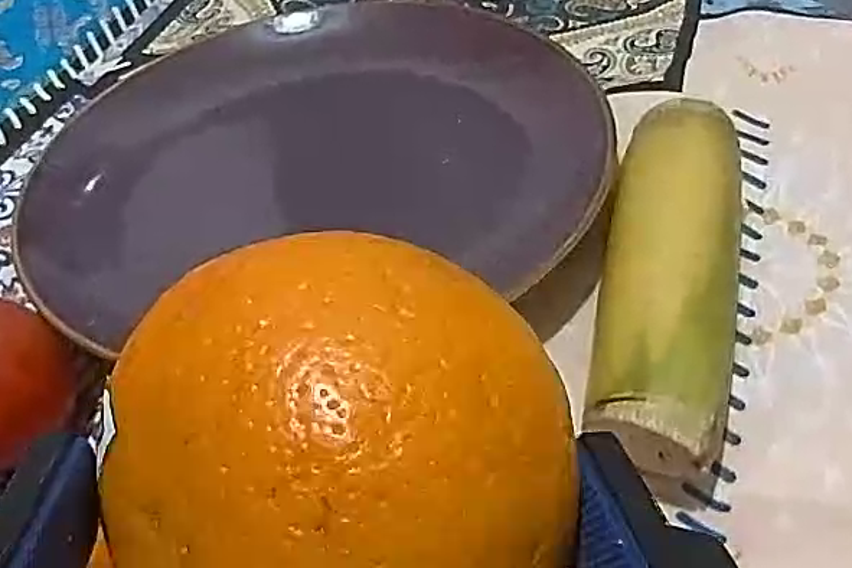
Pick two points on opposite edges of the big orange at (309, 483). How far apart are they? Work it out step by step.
Actual size ≈ 5.9 cm
Opposite edges: (101, 483), (575, 483)
Size in pixels = 575 − 101 = 474 px
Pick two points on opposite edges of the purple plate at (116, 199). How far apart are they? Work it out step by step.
Actual size ≈ 19.6 cm
Opposite edges: (16, 211), (612, 126)
Size in pixels = √((612 − 16)² + (211 − 126)²) = 602 px
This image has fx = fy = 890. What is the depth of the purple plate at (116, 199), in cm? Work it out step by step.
Distance = focal length × actual size ÷ size in pixels = 890 × 19.6 ÷ 602 = 29.0 cm
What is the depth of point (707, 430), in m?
0.184
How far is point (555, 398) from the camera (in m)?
0.109
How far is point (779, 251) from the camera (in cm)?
23.8
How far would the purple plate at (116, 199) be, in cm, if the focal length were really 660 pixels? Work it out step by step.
Distance = focal length × actual size ÷ size in pixels = 660 × 19.6 ÷ 602 = 21.5 cm
